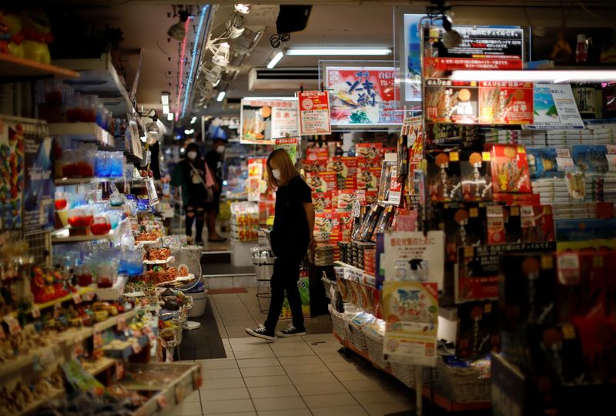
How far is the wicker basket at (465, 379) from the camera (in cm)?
468.0
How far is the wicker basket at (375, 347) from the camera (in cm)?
575.0
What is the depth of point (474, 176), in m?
5.027
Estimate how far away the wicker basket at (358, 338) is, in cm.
627.0
